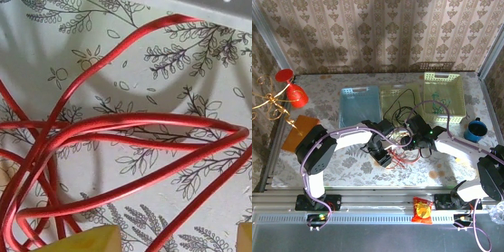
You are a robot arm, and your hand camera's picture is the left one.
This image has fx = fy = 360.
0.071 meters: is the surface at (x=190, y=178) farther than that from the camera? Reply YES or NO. YES.
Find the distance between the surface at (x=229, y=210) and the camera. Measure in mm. 146 millimeters.
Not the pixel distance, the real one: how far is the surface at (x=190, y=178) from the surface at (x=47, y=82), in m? 0.080 meters.
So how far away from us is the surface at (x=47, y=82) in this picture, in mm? 171 millimeters.
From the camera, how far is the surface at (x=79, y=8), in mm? 163 millimeters.
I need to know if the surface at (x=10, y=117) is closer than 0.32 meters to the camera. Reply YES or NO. YES.
